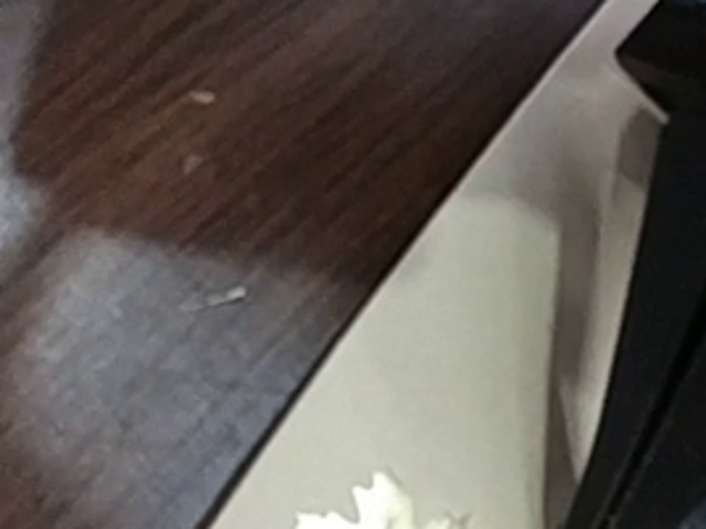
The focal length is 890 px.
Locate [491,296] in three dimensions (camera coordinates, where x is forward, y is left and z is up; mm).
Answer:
(122, -19, -4)

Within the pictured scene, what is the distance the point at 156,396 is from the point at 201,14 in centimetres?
4.9

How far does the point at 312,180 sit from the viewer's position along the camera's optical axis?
115 mm

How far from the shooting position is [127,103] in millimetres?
108

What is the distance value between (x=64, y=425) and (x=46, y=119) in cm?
3.6

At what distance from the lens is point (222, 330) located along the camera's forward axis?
0.107 meters

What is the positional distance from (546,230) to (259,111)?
0.148 feet

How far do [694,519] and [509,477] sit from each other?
0.035 m

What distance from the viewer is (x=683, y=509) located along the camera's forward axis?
8.7 cm

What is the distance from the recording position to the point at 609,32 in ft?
0.459

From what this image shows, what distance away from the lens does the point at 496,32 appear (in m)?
0.131

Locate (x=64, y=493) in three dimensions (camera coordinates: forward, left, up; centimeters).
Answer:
(9.6, 3.4, -2.5)

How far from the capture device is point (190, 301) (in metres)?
0.106

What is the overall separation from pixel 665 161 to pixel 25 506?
0.086 meters

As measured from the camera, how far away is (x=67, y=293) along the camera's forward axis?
3.96 inches

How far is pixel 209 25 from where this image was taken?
0.113 meters

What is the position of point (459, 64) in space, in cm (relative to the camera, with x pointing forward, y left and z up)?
(12.7, -1.5, 2.9)
